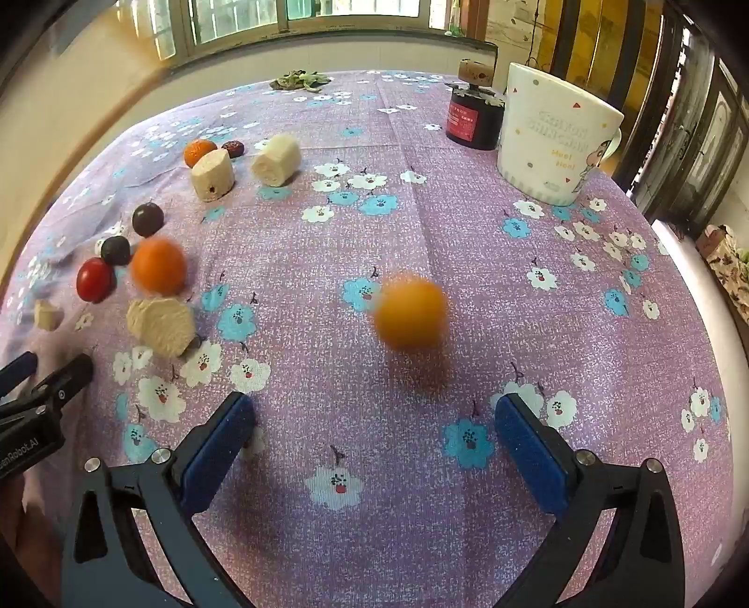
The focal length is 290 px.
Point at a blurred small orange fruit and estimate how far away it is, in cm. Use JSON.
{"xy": [411, 311], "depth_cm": 10.6}
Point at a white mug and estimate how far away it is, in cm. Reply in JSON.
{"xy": [553, 136], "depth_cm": 14.6}
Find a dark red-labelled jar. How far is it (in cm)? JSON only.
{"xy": [473, 117], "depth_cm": 21.5}
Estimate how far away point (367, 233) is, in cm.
16.6
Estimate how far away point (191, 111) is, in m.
0.38
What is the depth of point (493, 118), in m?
0.21
